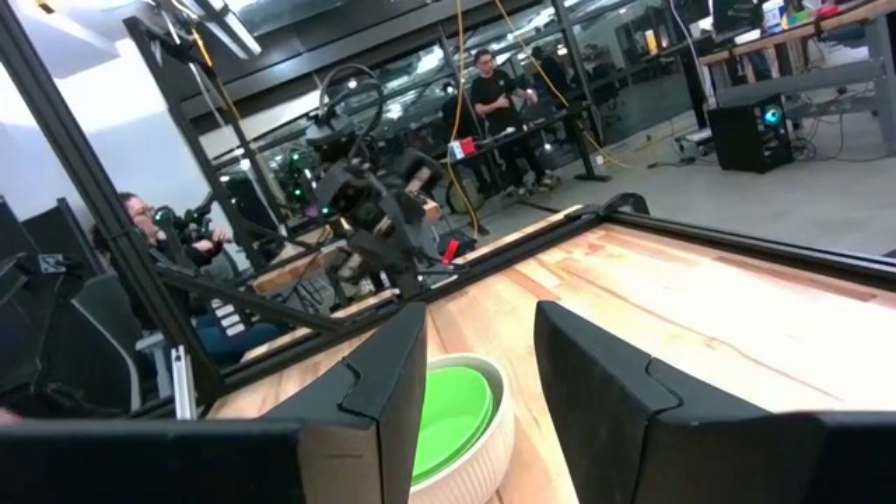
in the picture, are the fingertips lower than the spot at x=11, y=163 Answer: yes
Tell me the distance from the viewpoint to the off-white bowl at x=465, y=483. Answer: roughly 29.1 centimetres
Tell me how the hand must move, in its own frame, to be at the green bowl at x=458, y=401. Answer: left: 0.2 centimetres, down: 19.0 centimetres, forward: 21.0 centimetres
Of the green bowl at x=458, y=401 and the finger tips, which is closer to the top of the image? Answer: the finger tips
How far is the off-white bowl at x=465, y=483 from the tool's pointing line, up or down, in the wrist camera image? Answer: down: 18.5 centimetres
